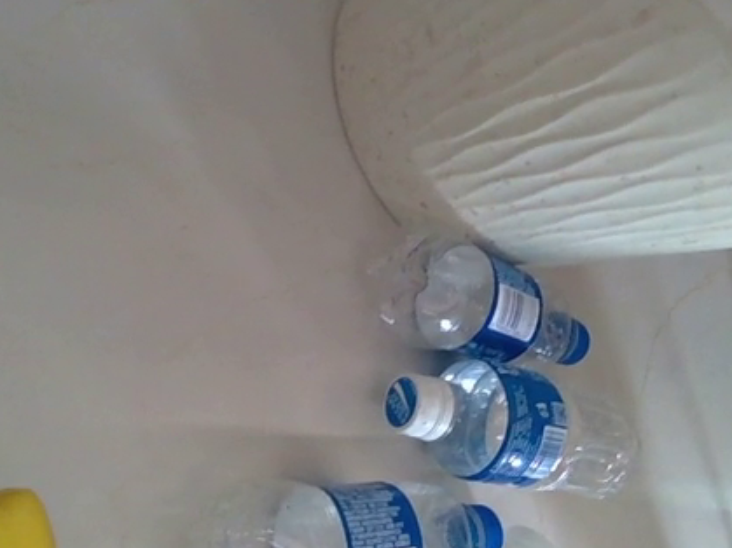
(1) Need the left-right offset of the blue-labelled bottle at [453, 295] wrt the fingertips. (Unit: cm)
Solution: right: 3.1
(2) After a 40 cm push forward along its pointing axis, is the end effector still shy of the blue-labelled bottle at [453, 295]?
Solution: no
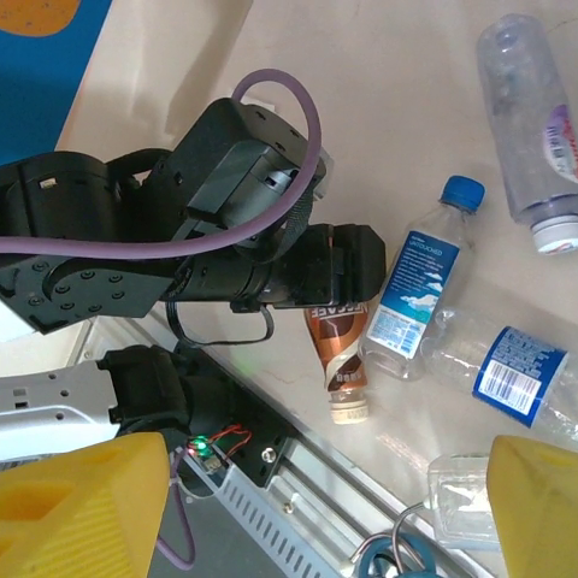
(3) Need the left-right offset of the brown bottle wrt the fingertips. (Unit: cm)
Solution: right: 0.8
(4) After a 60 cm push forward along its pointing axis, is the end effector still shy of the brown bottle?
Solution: no
